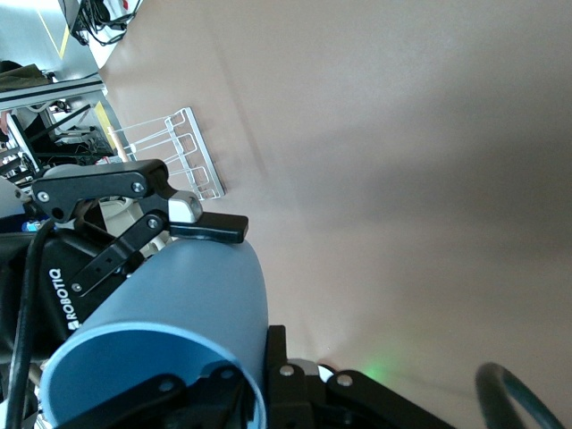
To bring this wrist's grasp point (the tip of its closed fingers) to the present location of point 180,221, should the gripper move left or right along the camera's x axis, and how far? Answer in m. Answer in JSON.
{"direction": "left", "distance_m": 0.045}

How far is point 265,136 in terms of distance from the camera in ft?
2.185

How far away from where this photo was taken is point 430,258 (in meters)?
0.504

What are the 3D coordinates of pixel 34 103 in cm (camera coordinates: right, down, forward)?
(-77.7, -34.5, 104.8)

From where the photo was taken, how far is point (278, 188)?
70.1 centimetres

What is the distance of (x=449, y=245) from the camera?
47.4 cm

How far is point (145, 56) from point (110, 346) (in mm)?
913

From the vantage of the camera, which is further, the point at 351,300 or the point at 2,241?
the point at 351,300

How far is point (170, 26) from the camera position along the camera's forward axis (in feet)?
2.460

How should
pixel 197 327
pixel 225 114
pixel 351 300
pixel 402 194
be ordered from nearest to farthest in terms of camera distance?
1. pixel 197 327
2. pixel 402 194
3. pixel 351 300
4. pixel 225 114

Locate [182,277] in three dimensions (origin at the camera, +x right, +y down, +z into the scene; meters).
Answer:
(-0.041, 0.024, 0.133)

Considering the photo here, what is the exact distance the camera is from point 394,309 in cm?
59.7

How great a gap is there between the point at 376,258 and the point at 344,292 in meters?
0.130

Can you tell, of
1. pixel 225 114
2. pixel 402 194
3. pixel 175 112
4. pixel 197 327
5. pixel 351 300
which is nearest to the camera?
pixel 197 327

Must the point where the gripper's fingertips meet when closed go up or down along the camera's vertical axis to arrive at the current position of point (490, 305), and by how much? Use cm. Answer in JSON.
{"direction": "down", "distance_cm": 6.1}

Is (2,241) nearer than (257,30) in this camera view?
Yes

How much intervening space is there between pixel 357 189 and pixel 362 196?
12mm

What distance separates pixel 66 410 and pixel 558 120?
0.437 metres

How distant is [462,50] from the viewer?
0.371 metres

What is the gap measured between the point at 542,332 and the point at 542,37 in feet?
1.112

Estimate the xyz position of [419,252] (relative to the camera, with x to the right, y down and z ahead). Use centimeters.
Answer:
(19.6, 5.5, 51.4)

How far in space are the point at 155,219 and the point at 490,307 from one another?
0.463 meters

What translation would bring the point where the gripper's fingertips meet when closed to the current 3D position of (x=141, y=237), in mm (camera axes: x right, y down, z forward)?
(-66, -49, 17)

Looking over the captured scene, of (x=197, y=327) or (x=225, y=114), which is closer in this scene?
(x=197, y=327)

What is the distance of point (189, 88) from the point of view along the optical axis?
31.32 inches

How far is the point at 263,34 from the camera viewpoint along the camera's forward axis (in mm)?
569

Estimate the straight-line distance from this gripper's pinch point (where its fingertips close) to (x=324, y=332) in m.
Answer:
0.659
